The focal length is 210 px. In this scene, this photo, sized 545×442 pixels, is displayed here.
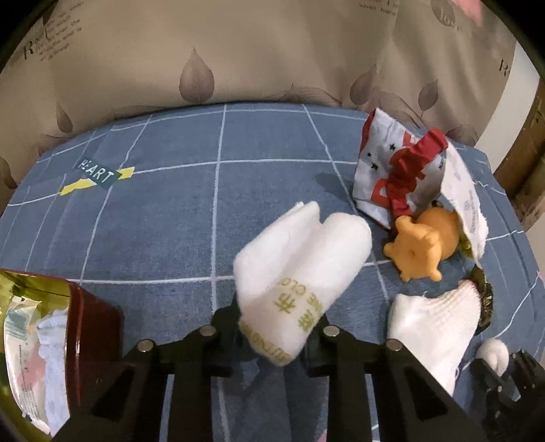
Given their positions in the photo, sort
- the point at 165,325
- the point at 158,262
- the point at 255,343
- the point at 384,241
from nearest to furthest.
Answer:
1. the point at 255,343
2. the point at 165,325
3. the point at 158,262
4. the point at 384,241

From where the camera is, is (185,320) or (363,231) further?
(185,320)

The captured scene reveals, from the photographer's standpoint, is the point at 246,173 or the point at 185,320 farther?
the point at 246,173

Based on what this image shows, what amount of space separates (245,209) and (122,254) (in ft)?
0.364

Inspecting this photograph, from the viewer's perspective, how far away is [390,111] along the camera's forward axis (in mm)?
318

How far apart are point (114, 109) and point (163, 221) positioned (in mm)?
271

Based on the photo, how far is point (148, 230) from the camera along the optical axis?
154 millimetres

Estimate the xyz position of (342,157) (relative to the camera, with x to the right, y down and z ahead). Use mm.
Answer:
(87, -92, 227)

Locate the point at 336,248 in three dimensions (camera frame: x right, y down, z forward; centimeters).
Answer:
(3.0, 0.6, 8.9)

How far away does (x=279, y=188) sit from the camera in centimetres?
18.8

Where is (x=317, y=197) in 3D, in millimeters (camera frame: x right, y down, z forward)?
(44, -34, 187)

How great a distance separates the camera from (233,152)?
21.4cm

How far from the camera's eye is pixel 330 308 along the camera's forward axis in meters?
0.131

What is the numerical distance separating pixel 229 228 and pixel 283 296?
0.094 m

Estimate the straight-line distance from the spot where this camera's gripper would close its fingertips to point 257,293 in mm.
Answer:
48

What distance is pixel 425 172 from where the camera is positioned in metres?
0.128

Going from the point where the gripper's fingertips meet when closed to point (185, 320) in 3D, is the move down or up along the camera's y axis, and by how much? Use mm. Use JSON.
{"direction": "down", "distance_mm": 21}

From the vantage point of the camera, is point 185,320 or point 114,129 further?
point 114,129

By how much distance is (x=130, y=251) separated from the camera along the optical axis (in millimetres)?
143

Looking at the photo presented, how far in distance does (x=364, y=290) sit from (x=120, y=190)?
24.6cm

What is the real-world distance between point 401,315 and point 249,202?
5.82 inches

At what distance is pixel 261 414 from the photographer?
8.8cm

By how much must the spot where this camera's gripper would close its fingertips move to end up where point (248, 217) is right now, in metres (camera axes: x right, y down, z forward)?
(-0.016, -0.049, 0.037)

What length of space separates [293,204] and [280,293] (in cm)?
11.3

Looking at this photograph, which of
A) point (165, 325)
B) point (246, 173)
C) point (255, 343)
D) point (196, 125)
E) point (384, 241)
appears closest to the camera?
point (255, 343)

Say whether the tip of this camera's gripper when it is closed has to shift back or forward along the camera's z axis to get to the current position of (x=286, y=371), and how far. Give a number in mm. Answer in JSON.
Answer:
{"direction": "back", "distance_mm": 25}

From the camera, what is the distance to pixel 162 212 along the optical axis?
165 mm
